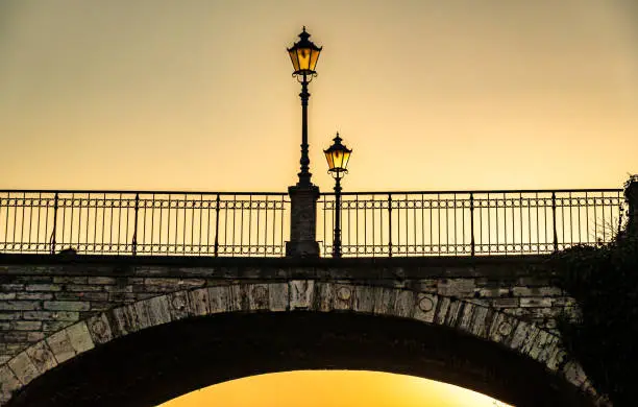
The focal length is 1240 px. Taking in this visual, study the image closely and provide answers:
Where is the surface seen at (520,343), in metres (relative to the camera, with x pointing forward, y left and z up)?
(22.20, -3.60, -2.50)

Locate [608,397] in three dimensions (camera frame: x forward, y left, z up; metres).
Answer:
(21.75, -5.06, -3.38)

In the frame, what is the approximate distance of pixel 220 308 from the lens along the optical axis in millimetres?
22688

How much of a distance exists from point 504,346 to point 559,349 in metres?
0.99

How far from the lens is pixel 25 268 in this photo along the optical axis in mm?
23172

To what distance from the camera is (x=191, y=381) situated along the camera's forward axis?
95.5ft

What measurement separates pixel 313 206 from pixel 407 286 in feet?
7.46

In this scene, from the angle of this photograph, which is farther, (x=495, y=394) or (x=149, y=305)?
(x=495, y=394)

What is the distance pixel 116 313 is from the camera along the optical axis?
22.8m

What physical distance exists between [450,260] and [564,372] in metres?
2.81

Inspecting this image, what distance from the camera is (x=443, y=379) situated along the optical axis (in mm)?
28828

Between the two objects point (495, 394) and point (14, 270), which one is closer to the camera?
point (14, 270)

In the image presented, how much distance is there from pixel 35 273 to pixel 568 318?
32.1 ft

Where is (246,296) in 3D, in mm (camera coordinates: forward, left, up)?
(22719, 1323, -1704)

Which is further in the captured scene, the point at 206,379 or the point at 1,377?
the point at 206,379

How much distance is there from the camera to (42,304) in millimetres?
22984

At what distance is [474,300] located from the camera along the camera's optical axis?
882 inches

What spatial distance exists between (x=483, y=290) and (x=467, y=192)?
6.03 ft

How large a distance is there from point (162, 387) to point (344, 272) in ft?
25.3

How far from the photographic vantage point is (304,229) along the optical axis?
2286cm

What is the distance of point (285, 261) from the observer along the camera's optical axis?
22.7m
